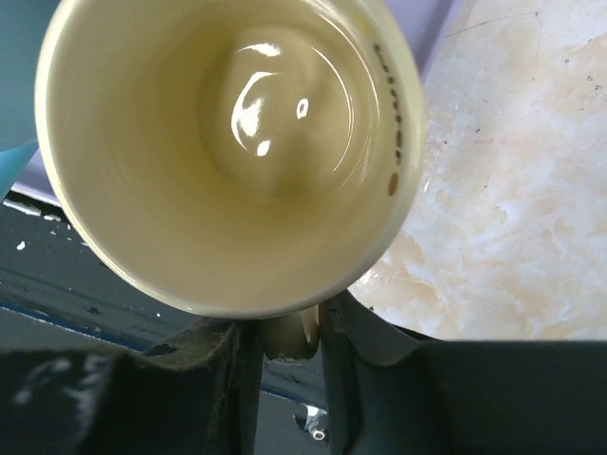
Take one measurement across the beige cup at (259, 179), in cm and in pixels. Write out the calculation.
Physical size ≈ 8.2 cm
Edges: (48, 179), (418, 179)
Apparent size = 418 − 48 = 370 px
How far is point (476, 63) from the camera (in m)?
0.15
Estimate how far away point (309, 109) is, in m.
0.12
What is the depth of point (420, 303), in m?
0.19
